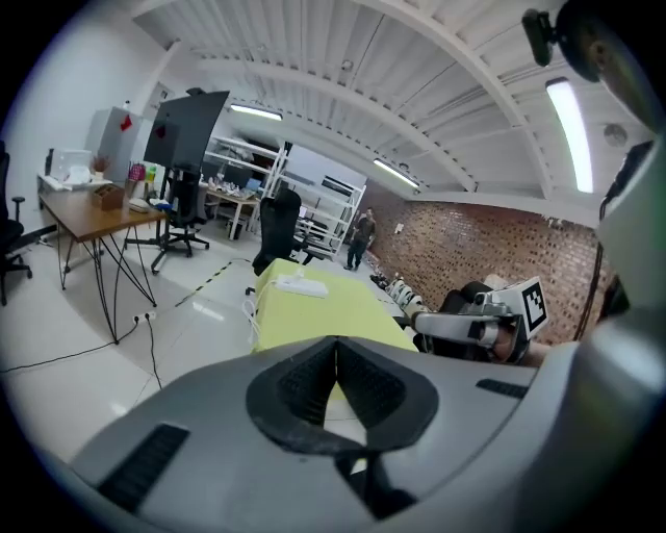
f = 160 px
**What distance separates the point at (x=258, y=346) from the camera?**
Close to 1.1 feet.

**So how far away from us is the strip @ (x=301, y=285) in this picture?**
2.1 feet from the camera.

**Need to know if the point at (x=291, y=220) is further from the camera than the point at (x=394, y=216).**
no

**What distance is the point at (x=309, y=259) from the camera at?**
It's roughly 5.3 feet from the lens.

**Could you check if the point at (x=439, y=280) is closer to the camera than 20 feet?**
yes

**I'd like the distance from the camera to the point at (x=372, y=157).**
11.1 feet or so.

